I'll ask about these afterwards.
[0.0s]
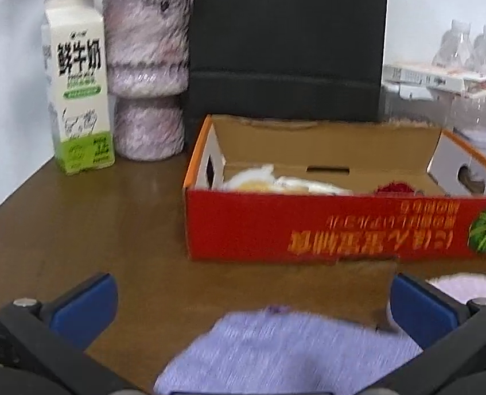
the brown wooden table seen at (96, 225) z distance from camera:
42.9 centimeters
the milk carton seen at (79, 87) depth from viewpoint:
51.0 centimeters
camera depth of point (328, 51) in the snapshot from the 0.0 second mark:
52.5 centimeters
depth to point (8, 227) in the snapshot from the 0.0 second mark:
41.3 centimeters
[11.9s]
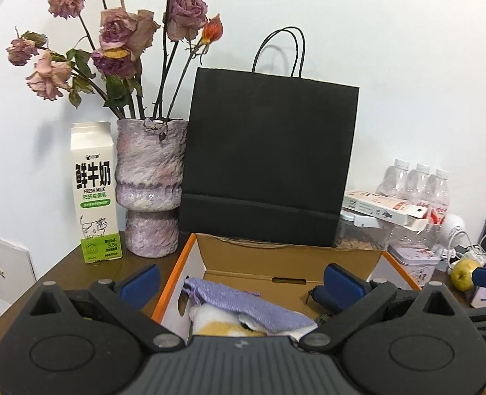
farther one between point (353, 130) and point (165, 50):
point (353, 130)
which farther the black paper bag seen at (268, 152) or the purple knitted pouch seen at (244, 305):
the black paper bag
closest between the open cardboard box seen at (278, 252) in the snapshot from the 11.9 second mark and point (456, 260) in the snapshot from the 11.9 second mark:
the open cardboard box seen at (278, 252) in the snapshot from the 11.9 second mark
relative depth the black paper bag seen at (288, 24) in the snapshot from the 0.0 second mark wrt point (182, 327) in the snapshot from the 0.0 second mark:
21.6 centimeters
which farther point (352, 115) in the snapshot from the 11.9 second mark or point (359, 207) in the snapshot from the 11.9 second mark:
point (359, 207) in the snapshot from the 11.9 second mark
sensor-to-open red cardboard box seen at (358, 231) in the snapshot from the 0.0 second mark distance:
35.9 centimeters
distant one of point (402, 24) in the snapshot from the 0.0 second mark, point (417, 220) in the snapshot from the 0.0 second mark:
point (402, 24) in the snapshot from the 0.0 second mark
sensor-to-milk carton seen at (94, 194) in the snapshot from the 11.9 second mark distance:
35.9 centimeters
